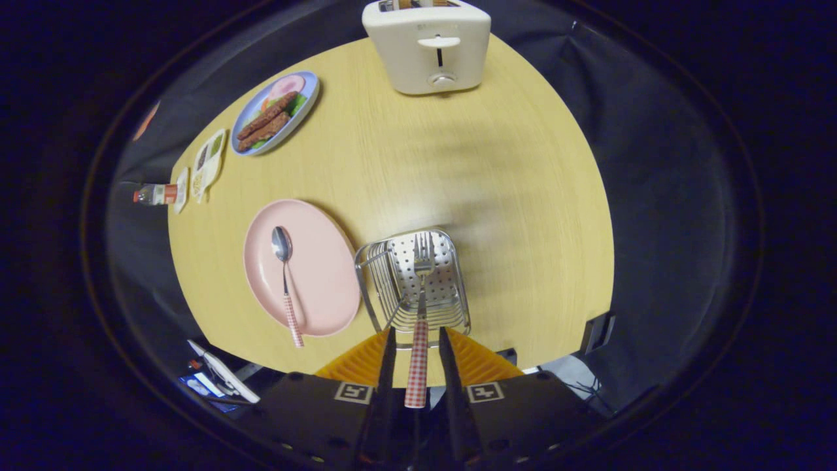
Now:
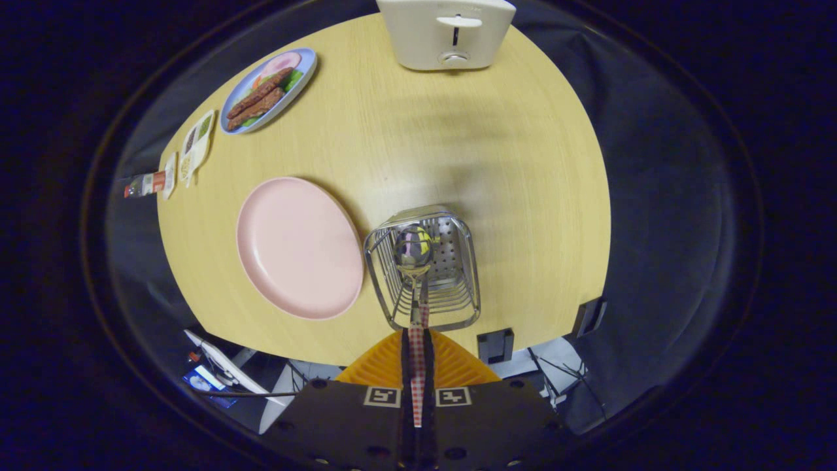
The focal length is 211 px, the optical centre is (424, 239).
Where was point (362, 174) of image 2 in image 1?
[362, 198]
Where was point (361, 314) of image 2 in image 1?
[358, 332]
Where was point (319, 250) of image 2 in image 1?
[321, 271]
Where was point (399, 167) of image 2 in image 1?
[396, 191]
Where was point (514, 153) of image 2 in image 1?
[507, 172]
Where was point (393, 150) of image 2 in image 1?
[391, 174]
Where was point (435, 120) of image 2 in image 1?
[429, 144]
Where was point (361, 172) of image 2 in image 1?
[360, 196]
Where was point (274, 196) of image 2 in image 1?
[280, 217]
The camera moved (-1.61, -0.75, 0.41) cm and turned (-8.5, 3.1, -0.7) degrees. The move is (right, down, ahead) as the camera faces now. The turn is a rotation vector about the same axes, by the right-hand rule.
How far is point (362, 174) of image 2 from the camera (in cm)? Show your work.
Same point in image 1: (362, 198)
Lens distortion: too large to triangulate
Estimated depth ≈ 21.9 cm
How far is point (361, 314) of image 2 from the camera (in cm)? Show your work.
Same point in image 1: (358, 332)
Lens distortion: too large to triangulate
Estimated depth ≈ 25.6 cm
